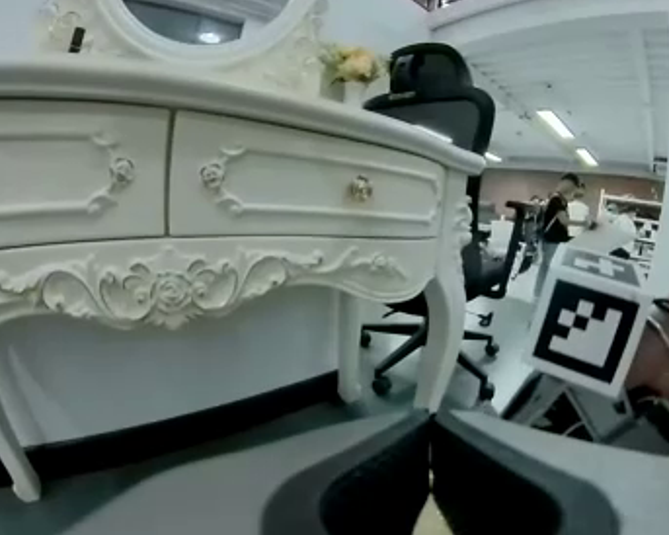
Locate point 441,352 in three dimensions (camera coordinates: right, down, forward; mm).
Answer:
(209, 175, 555)

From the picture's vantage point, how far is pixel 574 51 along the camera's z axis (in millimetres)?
1892

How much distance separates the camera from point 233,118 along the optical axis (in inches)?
11.35

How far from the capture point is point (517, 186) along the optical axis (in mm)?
4403

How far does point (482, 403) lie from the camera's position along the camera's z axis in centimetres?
89.5

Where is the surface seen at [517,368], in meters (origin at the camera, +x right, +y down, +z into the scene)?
(0.795, 0.471, 1.105)

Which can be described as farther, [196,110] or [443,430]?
[196,110]

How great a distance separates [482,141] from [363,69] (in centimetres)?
36.1

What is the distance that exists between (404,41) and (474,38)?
749 mm

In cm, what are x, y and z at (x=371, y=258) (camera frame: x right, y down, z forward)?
(4.8, -1.2, 39.4)

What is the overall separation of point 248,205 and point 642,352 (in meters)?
0.37

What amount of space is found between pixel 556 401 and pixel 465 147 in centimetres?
72.7

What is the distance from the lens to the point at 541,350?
137 mm

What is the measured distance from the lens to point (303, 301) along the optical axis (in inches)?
33.98

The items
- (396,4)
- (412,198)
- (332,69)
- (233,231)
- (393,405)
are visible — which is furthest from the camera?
(396,4)

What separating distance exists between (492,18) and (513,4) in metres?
0.25

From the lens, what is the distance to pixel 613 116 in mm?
2675

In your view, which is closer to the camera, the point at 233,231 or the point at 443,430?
the point at 443,430

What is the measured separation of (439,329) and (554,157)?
5.10 meters

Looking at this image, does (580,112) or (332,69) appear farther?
(580,112)

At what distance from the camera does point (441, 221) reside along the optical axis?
18.29 inches

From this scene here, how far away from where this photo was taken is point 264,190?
0.32 meters

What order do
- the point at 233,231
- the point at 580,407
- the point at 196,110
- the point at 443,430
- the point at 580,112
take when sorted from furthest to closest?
the point at 580,112 → the point at 233,231 → the point at 196,110 → the point at 580,407 → the point at 443,430
